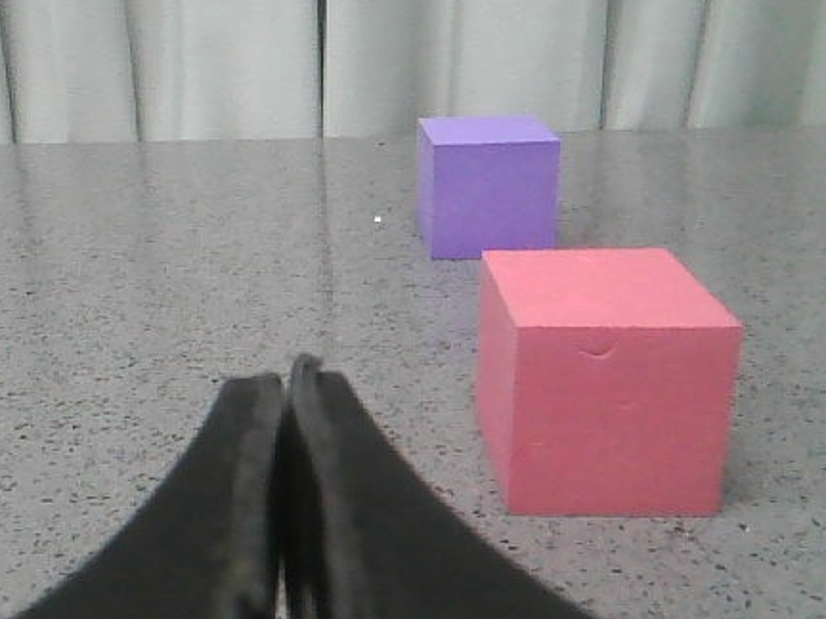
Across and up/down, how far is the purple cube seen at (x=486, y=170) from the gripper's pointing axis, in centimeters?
10 right and 6 down

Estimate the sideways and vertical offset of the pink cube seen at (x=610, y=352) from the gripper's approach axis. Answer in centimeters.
9 right and 5 down

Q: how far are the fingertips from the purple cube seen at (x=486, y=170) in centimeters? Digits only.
36

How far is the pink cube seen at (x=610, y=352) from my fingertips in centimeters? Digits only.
17

